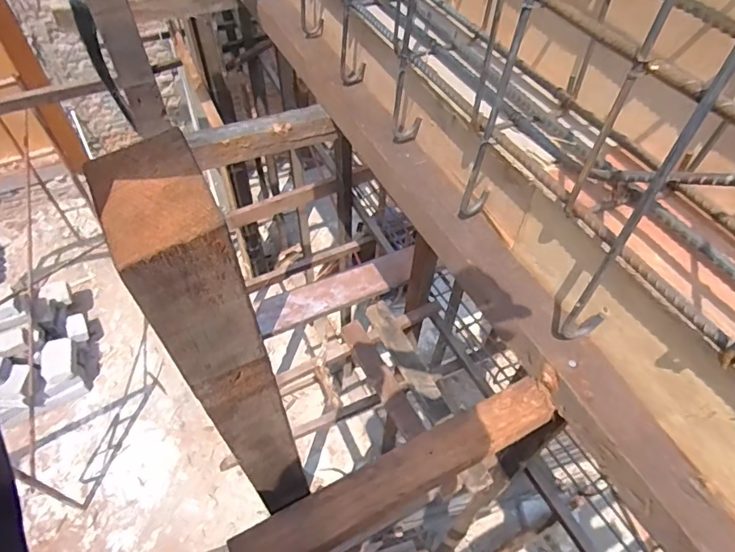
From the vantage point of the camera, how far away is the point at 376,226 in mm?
1998

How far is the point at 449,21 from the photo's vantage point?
73.7 cm

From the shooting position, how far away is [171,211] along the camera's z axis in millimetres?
199

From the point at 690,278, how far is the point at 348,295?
1295 mm

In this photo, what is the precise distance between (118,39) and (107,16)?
29 millimetres

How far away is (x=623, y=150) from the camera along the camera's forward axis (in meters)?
0.570

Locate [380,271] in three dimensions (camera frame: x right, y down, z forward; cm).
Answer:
(4.5, -1.6, 176.0)

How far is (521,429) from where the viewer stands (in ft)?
1.806

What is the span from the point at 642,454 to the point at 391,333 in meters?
1.157

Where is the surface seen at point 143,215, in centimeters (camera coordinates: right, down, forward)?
(-9.3, -2.5, 19.7)

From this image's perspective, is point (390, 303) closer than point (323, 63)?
No

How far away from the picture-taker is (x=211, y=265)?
0.677 ft

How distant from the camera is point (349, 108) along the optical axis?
2.712 feet

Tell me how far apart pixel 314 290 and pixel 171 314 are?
1445 mm

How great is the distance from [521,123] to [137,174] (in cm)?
50.1

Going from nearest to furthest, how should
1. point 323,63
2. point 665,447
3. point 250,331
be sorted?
point 250,331
point 665,447
point 323,63

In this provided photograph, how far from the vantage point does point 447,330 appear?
5.529ft

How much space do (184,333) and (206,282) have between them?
0.035m

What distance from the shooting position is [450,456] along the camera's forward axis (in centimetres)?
52.6

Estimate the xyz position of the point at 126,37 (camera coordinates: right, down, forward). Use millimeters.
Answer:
(-351, -346, 688)

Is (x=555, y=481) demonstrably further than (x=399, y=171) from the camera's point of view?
Yes

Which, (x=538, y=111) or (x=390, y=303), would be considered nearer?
(x=538, y=111)

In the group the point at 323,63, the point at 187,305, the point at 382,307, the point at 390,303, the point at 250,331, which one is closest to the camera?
the point at 187,305
